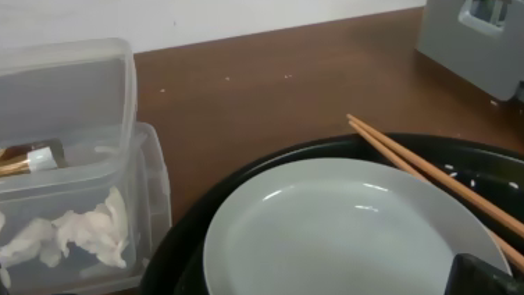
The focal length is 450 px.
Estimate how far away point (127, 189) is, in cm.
26.0
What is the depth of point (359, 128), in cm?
40.9
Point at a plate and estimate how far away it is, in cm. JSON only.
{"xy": [335, 240], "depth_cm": 32.1}
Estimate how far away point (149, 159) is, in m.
0.407
